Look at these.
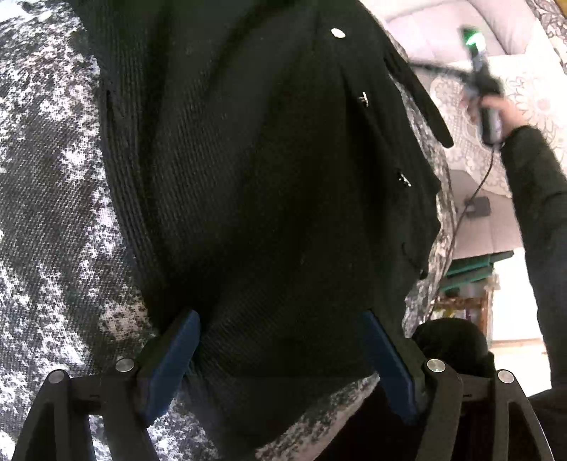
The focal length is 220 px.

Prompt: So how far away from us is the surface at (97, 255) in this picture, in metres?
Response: In this image, the depth of the surface at (97, 255) is roughly 0.08 metres.

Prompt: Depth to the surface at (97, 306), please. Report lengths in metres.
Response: The picture puts the surface at (97, 306) at a depth of 0.08 metres.

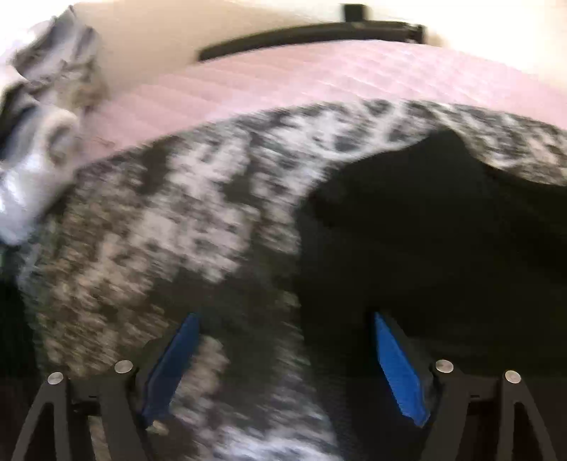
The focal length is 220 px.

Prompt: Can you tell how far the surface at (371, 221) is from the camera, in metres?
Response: The camera sees the surface at (371, 221) at a depth of 0.13 metres.

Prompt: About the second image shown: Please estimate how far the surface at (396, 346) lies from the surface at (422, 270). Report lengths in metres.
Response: The Euclidean distance from the surface at (396, 346) to the surface at (422, 270) measures 0.06 metres.

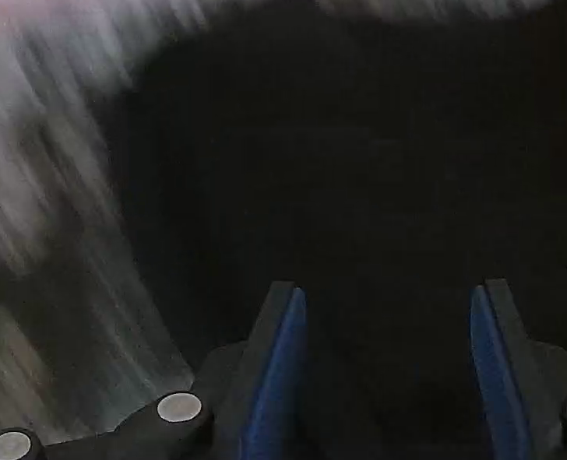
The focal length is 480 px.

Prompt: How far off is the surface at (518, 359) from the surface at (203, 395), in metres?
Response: A straight line from the surface at (203, 395) to the surface at (518, 359) would be 0.06 metres long.

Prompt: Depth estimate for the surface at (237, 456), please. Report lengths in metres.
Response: Along the camera's viewing axis, the surface at (237, 456) is 0.08 metres out.

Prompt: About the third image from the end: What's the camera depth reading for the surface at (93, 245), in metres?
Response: Relative to the camera, the surface at (93, 245) sits at a depth of 0.08 metres.

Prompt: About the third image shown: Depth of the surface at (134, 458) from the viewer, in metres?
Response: Relative to the camera, the surface at (134, 458) sits at a depth of 0.07 metres.

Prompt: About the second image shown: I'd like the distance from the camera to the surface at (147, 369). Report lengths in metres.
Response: Along the camera's viewing axis, the surface at (147, 369) is 0.06 metres out.

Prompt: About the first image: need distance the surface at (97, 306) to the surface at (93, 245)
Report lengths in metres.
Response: The segment joining the surface at (97, 306) and the surface at (93, 245) has a length of 0.03 metres.

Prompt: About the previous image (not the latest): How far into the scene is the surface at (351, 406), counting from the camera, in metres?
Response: The camera sees the surface at (351, 406) at a depth of 0.10 metres.

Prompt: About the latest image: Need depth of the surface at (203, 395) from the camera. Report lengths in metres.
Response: In camera coordinates, the surface at (203, 395) has a depth of 0.09 metres.

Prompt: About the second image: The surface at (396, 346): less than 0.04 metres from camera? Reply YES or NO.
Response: NO

